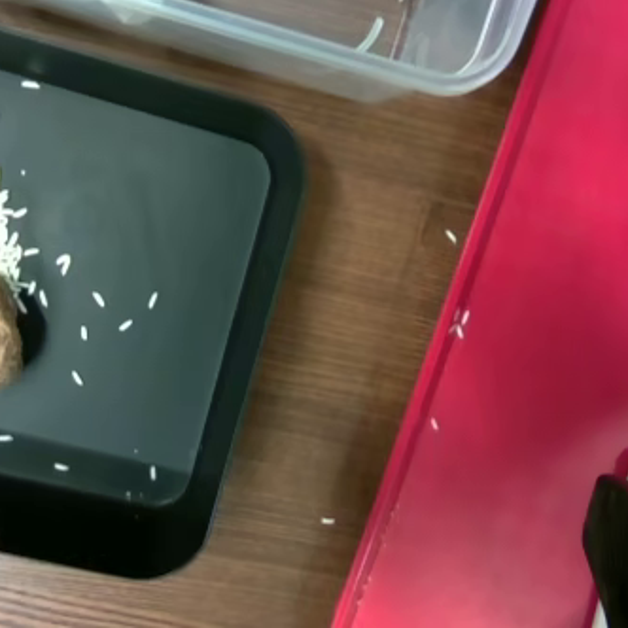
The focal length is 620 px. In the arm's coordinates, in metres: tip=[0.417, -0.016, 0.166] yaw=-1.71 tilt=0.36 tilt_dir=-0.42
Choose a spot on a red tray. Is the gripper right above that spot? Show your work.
Red tray: pixel (572, 383)
Where the gripper would land: (251, 324)
Offset right in the picture ≈ 0.151 m
Offset up in the picture ≈ -0.031 m
Picture right, in the arm's axes = (cos(yaw), sin(yaw)) = (cos(-1.71), sin(-1.71)) = (-0.139, -0.990)
Picture up, in the arm's axes = (-sin(yaw), cos(yaw)) = (0.990, -0.139)
Move = offset right * picture right + offset up * picture up = 0.151 * (-0.139, -0.990) + (-0.031) * (0.990, -0.139) = (-0.052, -0.145) m
Target = tip + move = (0.417, -0.016) + (-0.052, -0.145) = (0.365, -0.161) m
Distance to move = sqrt((-0.052)^2 + (-0.145)^2) = 0.154 m
Lined up (within 0.02 m)? 0.154 >= 0.02, so no
